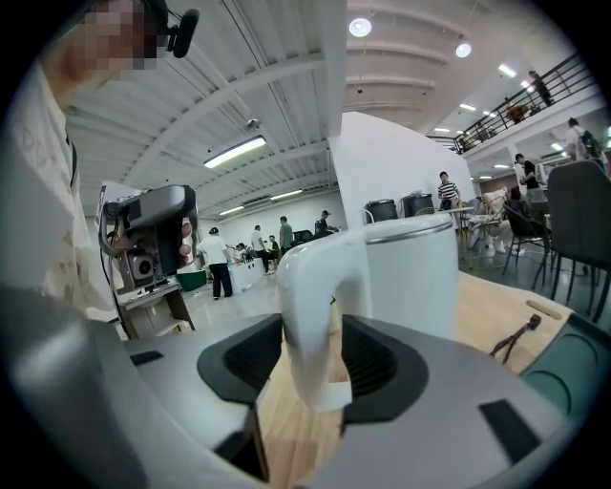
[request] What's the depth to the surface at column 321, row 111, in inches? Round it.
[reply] 72in.
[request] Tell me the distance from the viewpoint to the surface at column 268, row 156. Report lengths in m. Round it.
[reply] 2.93m.
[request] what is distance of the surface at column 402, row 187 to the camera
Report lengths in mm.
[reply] 2632mm.
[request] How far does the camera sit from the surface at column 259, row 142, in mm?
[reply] 1905mm.
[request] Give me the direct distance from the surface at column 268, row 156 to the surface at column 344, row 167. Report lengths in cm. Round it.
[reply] 171cm.
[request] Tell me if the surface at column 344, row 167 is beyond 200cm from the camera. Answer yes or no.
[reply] Yes.
